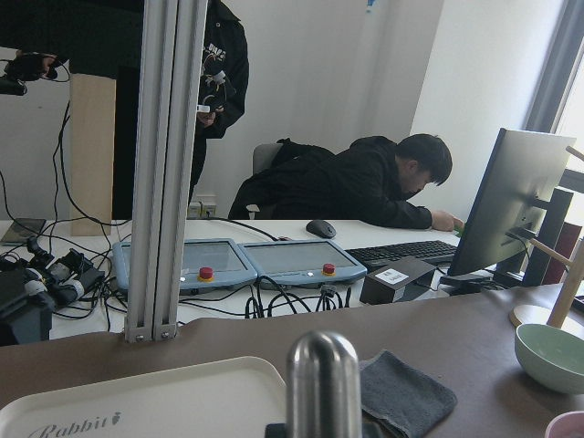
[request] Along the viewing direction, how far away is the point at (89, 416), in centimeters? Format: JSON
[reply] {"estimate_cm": 44.7}
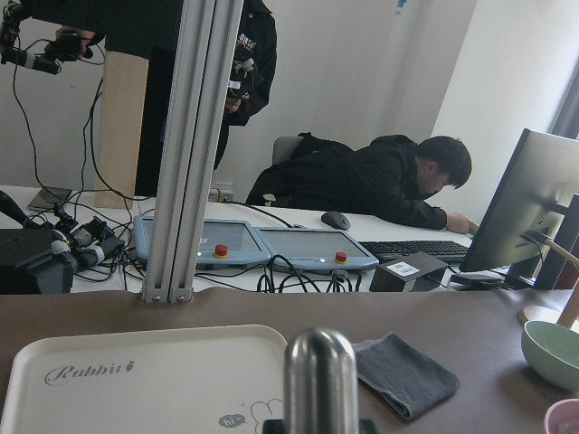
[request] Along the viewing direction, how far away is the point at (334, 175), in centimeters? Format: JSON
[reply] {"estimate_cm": 177.8}
